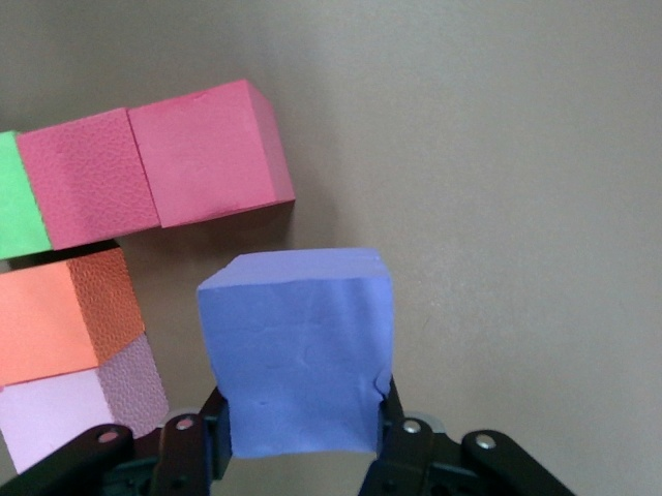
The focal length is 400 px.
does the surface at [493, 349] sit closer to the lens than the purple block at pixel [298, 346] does no
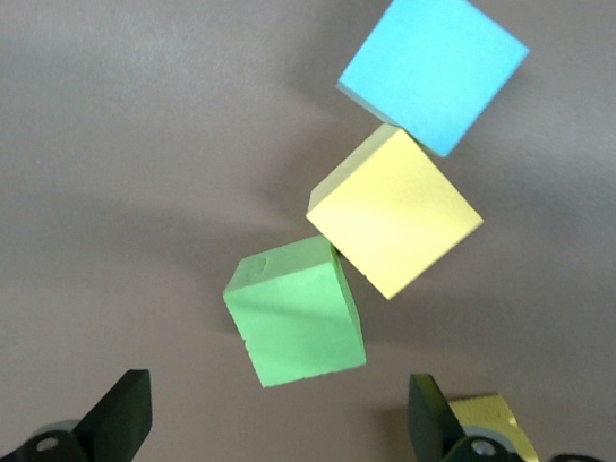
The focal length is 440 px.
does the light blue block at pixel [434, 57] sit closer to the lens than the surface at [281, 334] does yes
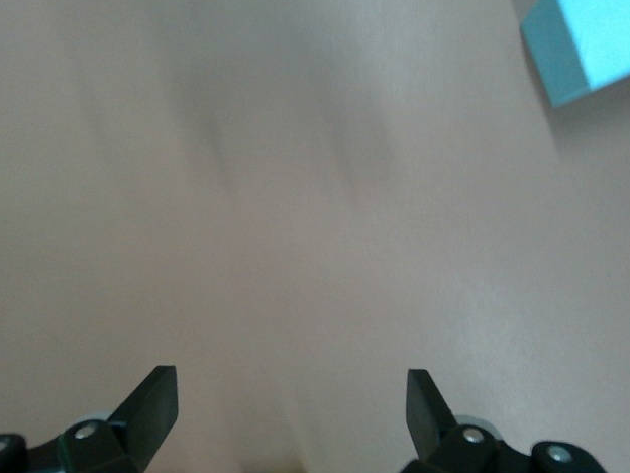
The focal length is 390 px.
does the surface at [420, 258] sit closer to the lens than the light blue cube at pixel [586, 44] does no
